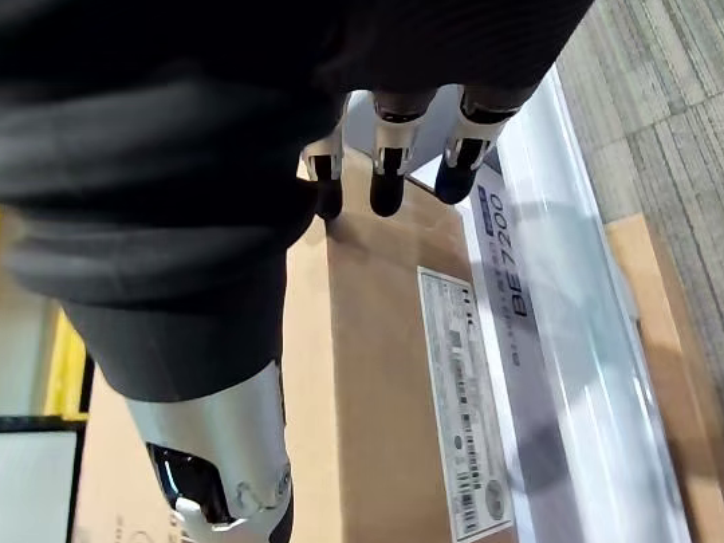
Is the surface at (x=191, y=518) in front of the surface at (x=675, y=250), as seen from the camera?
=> yes
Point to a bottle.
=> I can't tell, because I don't see any bottle.
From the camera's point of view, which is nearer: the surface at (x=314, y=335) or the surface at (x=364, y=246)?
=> the surface at (x=314, y=335)
